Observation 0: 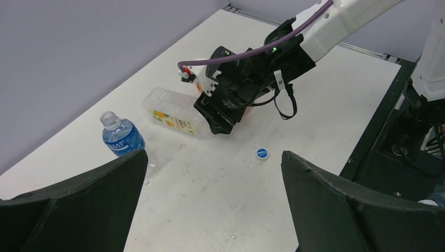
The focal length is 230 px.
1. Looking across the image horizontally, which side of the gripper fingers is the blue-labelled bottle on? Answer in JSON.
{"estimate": "left"}
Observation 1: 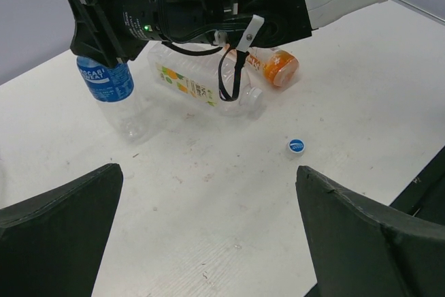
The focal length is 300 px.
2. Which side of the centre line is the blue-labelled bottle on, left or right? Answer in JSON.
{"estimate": "left"}
